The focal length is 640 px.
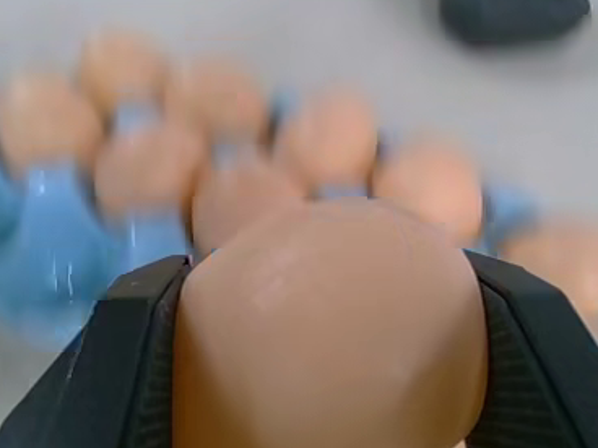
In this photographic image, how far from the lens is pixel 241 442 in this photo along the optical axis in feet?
0.254

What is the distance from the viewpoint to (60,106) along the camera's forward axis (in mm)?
243

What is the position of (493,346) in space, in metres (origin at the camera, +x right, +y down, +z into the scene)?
(0.024, 0.015, 0.080)

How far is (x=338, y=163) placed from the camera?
9.75 inches

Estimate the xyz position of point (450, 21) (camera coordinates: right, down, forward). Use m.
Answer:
(0.094, -0.126, 0.400)

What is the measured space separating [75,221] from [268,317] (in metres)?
0.161

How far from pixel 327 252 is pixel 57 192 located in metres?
0.166

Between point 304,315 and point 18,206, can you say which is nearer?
point 304,315

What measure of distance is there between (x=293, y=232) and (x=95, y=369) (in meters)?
0.031

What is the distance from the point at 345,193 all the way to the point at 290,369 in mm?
171

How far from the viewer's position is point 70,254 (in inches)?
8.63

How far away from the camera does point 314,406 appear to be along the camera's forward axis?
0.250 feet

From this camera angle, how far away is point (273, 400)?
0.076 meters

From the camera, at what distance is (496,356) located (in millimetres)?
79

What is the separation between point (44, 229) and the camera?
218 millimetres

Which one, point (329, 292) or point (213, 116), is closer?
point (329, 292)

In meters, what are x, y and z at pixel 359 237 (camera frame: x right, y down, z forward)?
(0.008, 0.002, 0.084)

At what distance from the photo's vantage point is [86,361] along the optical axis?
0.220 feet

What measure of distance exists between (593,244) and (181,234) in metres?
0.142

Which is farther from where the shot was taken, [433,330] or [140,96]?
[140,96]
